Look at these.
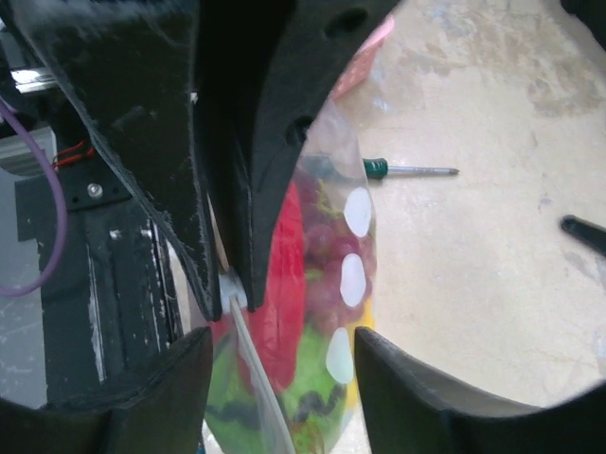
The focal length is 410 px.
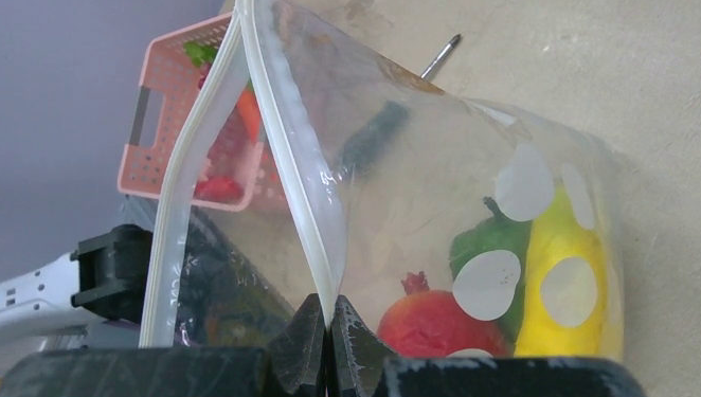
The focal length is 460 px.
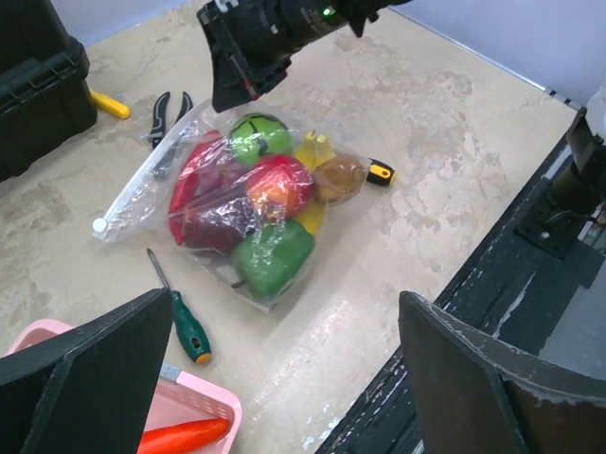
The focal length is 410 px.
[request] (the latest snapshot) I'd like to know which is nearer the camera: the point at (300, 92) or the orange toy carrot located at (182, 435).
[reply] the orange toy carrot located at (182, 435)
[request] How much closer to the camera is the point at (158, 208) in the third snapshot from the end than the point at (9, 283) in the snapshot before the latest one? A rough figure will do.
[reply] 347 millimetres
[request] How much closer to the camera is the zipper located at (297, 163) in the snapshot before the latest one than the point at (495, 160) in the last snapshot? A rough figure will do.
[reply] 505 millimetres
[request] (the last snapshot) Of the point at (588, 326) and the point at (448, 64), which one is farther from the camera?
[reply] the point at (448, 64)
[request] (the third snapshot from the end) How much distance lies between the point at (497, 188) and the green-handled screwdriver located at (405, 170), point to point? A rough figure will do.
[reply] 93 millimetres
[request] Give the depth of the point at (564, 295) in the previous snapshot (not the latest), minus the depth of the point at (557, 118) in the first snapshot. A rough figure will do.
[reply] -235 millimetres
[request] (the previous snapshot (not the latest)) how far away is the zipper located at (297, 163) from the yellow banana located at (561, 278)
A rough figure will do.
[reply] 144 millimetres
